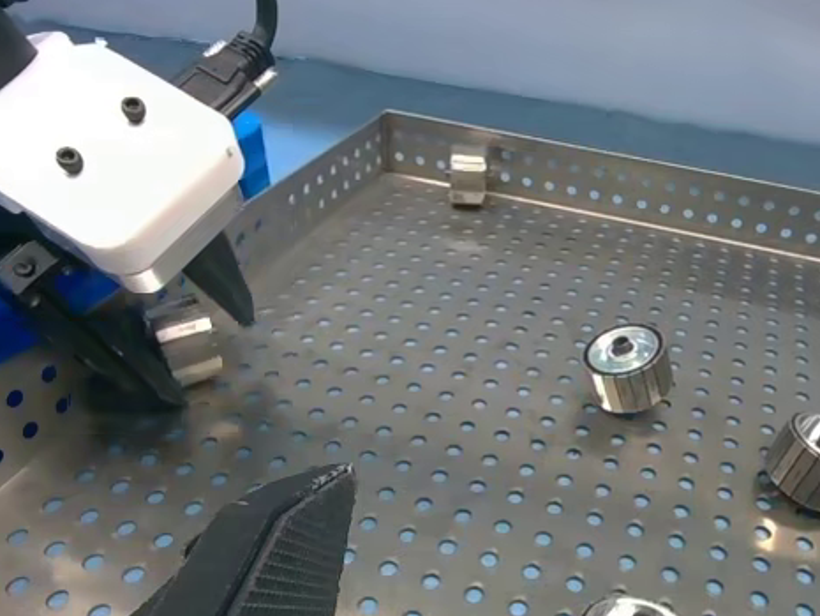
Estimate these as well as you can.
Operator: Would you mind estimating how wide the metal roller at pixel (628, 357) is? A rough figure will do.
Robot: It's about 3 cm across.
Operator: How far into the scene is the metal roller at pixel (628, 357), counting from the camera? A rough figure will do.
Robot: 29 cm, roughly.
